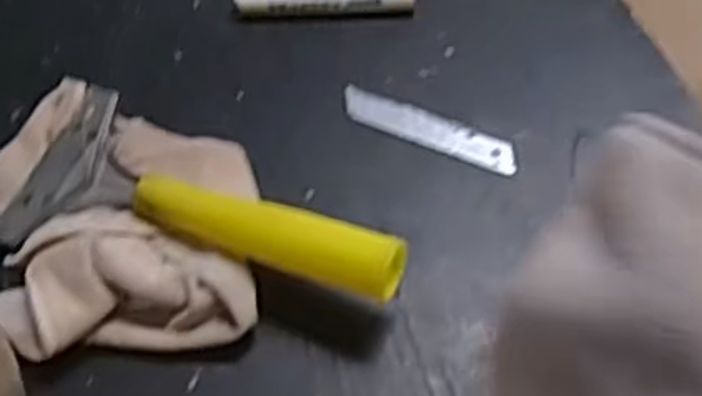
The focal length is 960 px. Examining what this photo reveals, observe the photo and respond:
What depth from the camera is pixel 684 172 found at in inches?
11.51

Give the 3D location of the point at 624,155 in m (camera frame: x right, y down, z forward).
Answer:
(0.085, -0.013, 0.305)

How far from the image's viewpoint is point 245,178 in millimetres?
509

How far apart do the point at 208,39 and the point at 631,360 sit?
1.186 feet

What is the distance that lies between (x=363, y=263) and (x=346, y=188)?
3.65 inches

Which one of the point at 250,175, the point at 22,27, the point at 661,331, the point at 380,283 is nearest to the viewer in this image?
the point at 661,331

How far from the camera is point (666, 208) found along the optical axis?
0.965 ft

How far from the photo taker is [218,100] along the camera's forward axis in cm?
55.2

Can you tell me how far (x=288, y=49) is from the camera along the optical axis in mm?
570

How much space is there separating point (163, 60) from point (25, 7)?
10.5cm

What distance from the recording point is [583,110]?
0.54m

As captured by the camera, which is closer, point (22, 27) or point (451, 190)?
point (451, 190)

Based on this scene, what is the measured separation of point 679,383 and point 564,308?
3.9 centimetres

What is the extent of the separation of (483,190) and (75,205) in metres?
0.22

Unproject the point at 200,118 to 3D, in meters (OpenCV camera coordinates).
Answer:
(-0.086, -0.045, 0.543)

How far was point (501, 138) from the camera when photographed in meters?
0.53

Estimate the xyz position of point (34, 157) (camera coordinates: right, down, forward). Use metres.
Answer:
(-0.175, -0.022, 0.519)

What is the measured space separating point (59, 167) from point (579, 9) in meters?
0.32

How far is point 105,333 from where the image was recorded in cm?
46.8

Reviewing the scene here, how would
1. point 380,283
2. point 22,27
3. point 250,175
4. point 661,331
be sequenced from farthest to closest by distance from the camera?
1. point 22,27
2. point 250,175
3. point 380,283
4. point 661,331

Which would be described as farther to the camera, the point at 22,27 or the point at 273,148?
the point at 22,27

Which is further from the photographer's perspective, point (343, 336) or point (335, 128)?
point (335, 128)

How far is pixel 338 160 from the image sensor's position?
1.740 ft
